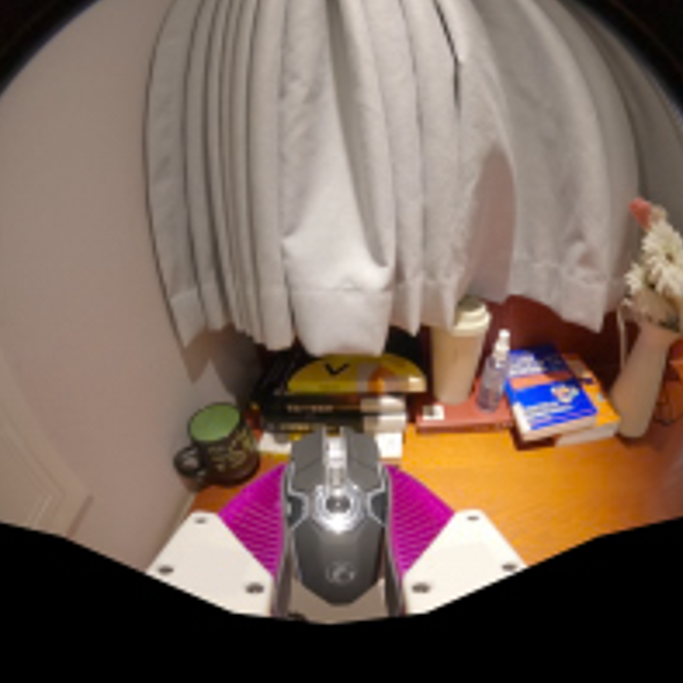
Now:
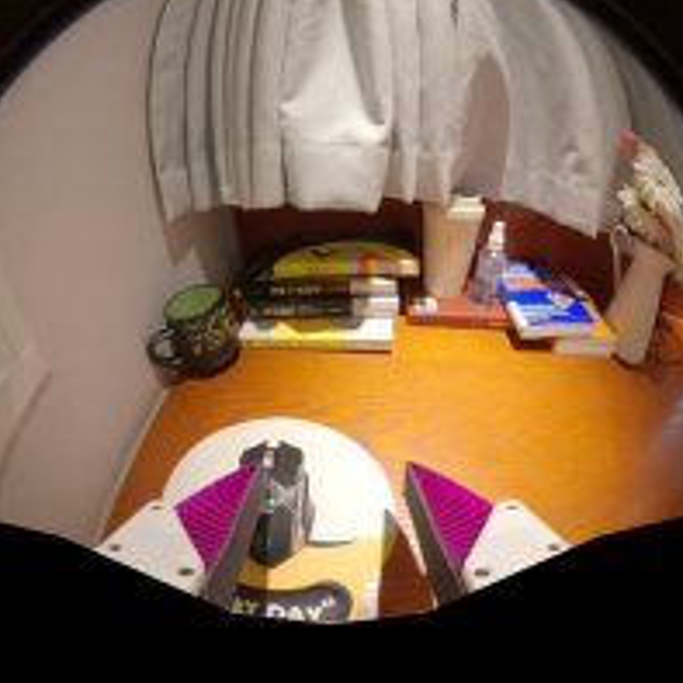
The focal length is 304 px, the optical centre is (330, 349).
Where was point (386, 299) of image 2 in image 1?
[395, 417]
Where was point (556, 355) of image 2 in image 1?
[558, 449]
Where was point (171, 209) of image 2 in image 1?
[186, 334]
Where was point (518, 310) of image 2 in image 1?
[522, 413]
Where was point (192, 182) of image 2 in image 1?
[205, 303]
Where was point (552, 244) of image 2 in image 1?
[560, 327]
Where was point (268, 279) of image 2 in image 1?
[284, 393]
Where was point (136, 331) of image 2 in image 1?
[163, 448]
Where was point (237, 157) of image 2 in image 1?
[246, 293]
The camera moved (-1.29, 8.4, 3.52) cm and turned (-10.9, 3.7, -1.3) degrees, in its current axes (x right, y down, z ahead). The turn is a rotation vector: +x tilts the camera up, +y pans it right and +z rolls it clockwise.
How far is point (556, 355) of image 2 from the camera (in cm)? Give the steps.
Same point in image 1: (558, 449)
Lens distortion: too large to triangulate
Estimated depth ≈ 36.6 cm
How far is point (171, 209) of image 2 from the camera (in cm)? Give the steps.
Same point in image 1: (186, 334)
Lens distortion: too large to triangulate
Estimated depth ≈ 32.2 cm
